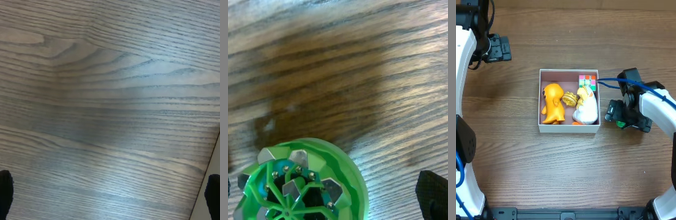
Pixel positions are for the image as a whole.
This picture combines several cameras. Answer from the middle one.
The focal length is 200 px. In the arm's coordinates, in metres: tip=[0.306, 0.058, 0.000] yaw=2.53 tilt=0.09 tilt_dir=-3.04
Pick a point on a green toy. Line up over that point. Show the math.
Green toy: at (301, 176)
Spot straight below the gripper: (318, 168)
Offset right in the picture: about -0.008 m
Offset up in the picture: about 0.016 m (measured parallel to the ground, though from here the point appears below the landing spot)
Picture right, in the arm's axes = (cos(yaw), sin(yaw)) = (cos(2.53), sin(2.53)) = (-0.819, 0.574)
Picture up, in the arm's axes = (-sin(yaw), cos(yaw)) = (-0.574, -0.819)
Move = offset right * picture right + offset up * picture up = -0.008 * (-0.819, 0.574) + 0.016 * (-0.574, -0.819) = (-0.003, -0.018) m
Target = tip + move = (0.306, 0.058) + (-0.003, -0.018) = (0.303, 0.040) m
Distance to move = sqrt((-0.003)^2 + (-0.018)^2) = 0.018 m
Lined up before the move (within 0.02 m)? 0.018 < 0.02, so yes
